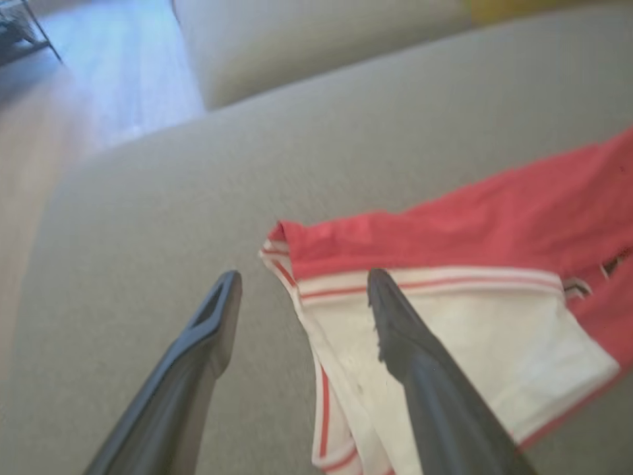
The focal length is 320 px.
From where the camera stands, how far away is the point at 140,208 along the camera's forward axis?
1.009 ft

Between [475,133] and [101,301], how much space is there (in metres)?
0.356

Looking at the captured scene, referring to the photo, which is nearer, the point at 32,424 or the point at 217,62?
the point at 32,424

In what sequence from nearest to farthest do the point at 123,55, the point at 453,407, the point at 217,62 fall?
the point at 453,407, the point at 217,62, the point at 123,55

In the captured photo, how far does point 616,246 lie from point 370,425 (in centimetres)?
19.0

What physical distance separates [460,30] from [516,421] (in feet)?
2.397

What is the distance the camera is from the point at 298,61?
57.3 cm

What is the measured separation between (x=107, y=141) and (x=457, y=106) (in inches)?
47.41

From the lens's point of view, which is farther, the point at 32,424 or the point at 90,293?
the point at 90,293

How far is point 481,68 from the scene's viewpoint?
37.0 centimetres

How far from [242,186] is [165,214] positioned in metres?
0.077

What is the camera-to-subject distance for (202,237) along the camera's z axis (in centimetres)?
26.9

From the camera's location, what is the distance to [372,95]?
363 millimetres

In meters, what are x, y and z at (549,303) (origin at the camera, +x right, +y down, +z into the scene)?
(0.136, 0.039, 0.191)

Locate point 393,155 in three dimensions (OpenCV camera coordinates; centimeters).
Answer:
(7.0, -7.5, 29.6)

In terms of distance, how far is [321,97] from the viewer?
0.377 metres

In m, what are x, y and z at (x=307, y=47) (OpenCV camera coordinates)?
(-0.016, -0.346, 0.575)

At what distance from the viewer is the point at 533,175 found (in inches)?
9.46

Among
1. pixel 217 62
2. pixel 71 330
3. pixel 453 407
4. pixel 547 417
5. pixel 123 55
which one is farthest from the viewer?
pixel 123 55

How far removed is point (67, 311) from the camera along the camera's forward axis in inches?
9.93

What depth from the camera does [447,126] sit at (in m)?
0.312

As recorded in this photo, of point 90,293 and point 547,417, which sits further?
point 90,293

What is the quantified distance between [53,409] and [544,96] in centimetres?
50.2
